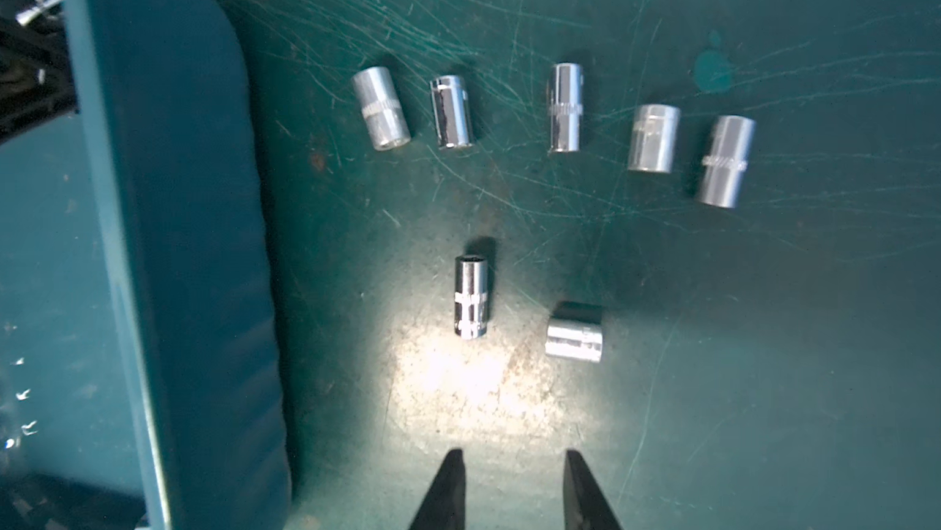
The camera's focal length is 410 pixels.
Is the storage box seen at (184, 216) most distant from the left or right edge of the photo?
=> Right.
After flipping this image so left swaps with right, is the storage box seen at (184, 216) on the left or right?
=> Right.
